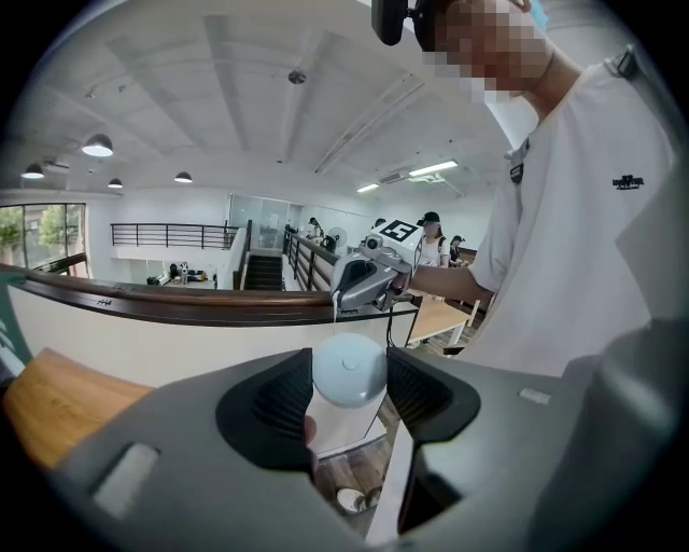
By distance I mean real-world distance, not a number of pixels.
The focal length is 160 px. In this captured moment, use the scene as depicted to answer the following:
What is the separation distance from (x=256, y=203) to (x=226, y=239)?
1650 millimetres

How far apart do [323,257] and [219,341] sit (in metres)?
1.391

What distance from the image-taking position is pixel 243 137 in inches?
129.14

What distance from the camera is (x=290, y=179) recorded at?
5.126m

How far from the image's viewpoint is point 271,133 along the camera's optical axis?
3.227 metres

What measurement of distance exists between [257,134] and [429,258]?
16.467 feet

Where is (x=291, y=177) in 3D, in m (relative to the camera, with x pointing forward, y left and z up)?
(5.121, 1.981, 3.325)

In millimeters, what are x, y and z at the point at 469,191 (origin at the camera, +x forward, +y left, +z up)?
(3565, -3355, 2189)

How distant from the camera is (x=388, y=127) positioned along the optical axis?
101.53 inches

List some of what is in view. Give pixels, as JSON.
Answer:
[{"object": "tape measure", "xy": [348, 369]}]

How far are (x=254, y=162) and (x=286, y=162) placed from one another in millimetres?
1101

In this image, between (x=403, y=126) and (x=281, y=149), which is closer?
(x=403, y=126)

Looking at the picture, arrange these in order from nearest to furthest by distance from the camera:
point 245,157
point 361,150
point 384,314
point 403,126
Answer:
point 384,314
point 403,126
point 361,150
point 245,157

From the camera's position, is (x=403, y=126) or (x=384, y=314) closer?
(x=384, y=314)

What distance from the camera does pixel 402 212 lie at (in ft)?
18.545

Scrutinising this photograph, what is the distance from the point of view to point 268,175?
4.740 m

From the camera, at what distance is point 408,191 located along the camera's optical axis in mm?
5437

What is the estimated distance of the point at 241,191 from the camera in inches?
177.50
